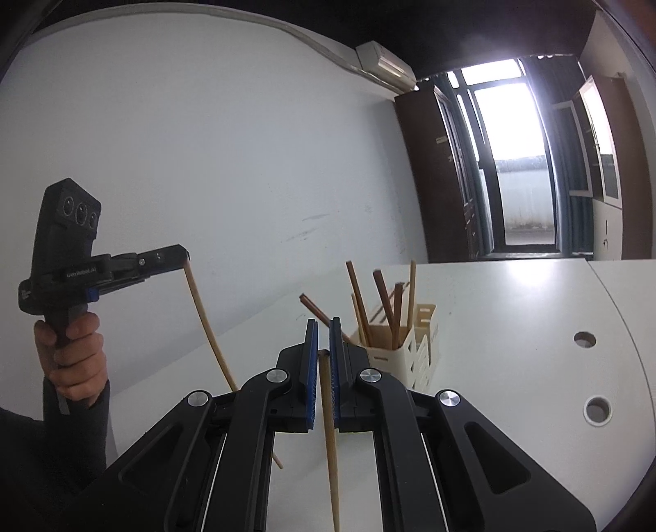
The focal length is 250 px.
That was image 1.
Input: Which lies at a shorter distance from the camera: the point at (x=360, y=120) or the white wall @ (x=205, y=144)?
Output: The white wall @ (x=205, y=144).
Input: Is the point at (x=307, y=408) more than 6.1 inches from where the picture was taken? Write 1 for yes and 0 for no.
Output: 0
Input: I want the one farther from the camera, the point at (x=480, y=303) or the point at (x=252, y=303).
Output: The point at (x=252, y=303).
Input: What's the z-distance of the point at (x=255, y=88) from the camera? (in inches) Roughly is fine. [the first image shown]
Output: 33 inches.
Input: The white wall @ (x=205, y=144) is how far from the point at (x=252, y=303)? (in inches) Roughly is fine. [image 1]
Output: 23 inches.
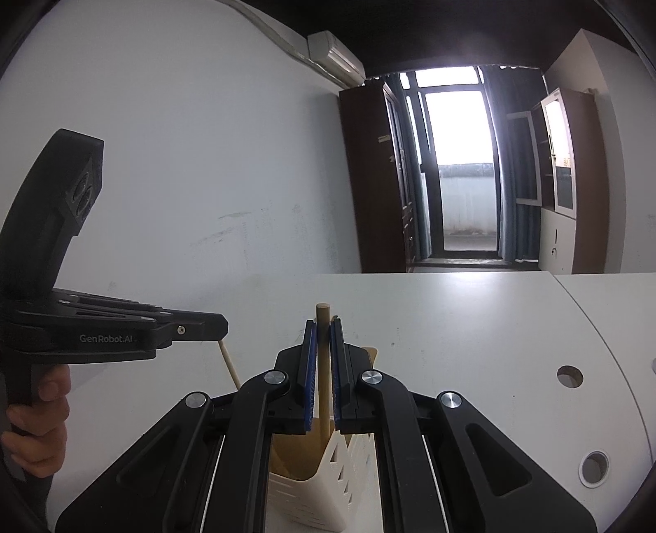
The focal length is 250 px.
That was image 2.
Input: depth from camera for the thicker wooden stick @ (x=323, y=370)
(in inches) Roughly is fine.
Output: 5 inches.
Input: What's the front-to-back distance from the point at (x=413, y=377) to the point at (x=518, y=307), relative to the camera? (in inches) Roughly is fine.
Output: 4 inches.
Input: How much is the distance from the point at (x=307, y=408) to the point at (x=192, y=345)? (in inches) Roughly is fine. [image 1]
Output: 30 inches.
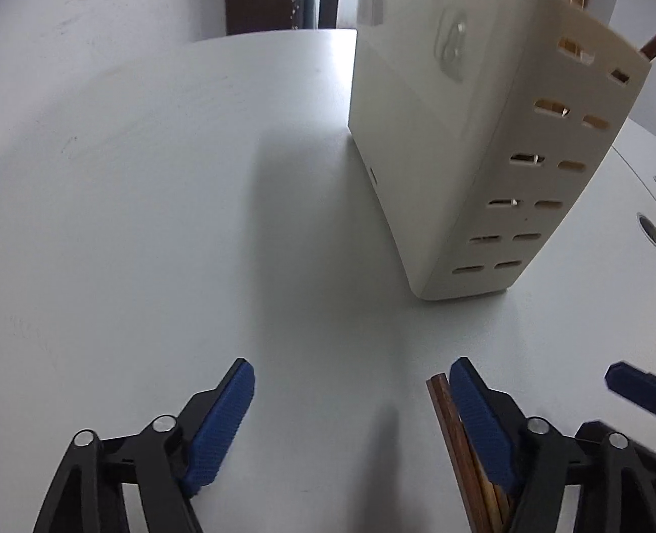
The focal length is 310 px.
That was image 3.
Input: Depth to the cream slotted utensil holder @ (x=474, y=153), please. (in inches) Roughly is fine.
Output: 4 inches.
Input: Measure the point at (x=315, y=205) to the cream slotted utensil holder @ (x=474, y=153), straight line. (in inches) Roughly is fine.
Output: 5 inches.
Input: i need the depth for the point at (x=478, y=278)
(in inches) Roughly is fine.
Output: 6 inches.
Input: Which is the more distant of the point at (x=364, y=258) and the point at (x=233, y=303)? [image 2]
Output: The point at (x=364, y=258).
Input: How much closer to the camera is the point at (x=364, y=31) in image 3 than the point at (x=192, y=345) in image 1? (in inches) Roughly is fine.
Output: 20 inches.
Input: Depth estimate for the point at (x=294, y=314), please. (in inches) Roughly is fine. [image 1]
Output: 29 inches.
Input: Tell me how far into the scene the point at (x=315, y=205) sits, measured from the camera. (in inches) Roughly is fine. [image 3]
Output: 8 inches.
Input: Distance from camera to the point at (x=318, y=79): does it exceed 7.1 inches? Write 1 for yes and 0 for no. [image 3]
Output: 1
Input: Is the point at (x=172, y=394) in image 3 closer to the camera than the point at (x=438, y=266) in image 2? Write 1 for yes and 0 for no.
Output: 1
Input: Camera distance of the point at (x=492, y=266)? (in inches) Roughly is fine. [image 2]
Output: 85 inches.
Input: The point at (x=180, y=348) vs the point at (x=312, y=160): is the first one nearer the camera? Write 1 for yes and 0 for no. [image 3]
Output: 1
